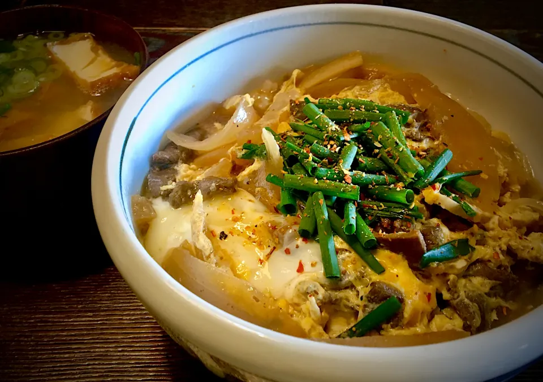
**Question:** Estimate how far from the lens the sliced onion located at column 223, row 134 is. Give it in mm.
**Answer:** About 242 millimeters from the camera.

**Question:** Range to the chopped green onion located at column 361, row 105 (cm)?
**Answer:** Depth: 23.6 centimeters.

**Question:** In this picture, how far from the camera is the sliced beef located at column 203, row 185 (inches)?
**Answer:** 8.8 inches from the camera.

